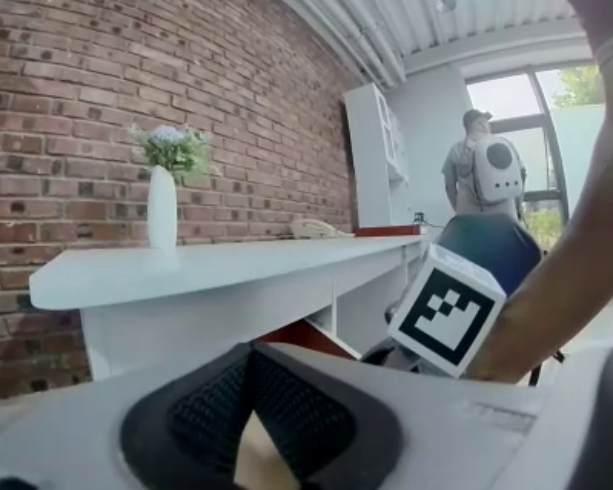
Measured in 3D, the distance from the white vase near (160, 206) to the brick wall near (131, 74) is five hundred twenty-one millimetres.
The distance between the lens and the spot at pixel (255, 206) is nine hundred eighty-two millimetres.
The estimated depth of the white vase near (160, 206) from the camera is four hundred sixty millimetres.
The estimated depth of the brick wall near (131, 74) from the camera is four hundred ninety-nine millimetres.
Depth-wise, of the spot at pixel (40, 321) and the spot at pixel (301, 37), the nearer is the spot at pixel (40, 321).
